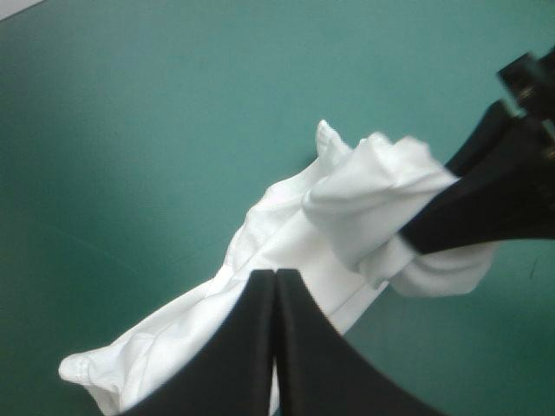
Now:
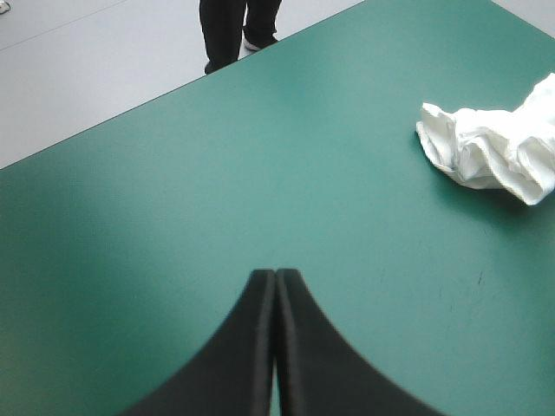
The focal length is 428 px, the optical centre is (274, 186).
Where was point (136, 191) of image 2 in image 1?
[73, 134]
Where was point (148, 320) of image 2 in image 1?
[101, 326]
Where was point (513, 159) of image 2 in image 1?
out of view
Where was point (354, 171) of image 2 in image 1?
[377, 116]
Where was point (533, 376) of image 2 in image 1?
out of view
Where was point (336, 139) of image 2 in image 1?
[355, 67]
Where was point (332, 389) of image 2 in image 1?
on the gripper
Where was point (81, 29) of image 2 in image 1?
out of view
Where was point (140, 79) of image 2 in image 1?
out of view
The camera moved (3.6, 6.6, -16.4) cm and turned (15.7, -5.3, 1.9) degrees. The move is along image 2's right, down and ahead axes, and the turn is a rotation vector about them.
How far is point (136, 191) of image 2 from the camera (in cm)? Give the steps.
Match in image 1: (73, 134)
Lens distortion: small
Without the rotation = (73, 134) rotated by (-15.7, 5.3, -1.9) degrees = (119, 258)
Shift in y = 258 - 191 = 67 px
Pixels from centre = 258 - 186 = 72 px
Depth = (focal length * move down - pixels from centre * move ahead) / shift = (428 * 6.6 - 72 * (-16.4)) / 67 = (2824.8 - (-1180.8)) / 67 = 4005.6 / 67 = 59.8 cm
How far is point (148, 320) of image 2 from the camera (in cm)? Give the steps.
Match in image 1: (101, 326)
Lens distortion: small
Without the rotation = (101, 326) rotated by (-15.7, 5.3, -1.9) degrees = (132, 471)
Shift in y = 471 - 320 = 151 px
Pixels from centre = 471 - 186 = 285 px
Depth = (focal length * move down - pixels from centre * move ahead) / shift = (428 * 6.6 - 285 * (-16.4)) / 151 = (2824.8 - (-4674)) / 151 = 7498.8 / 151 = 49.7 cm
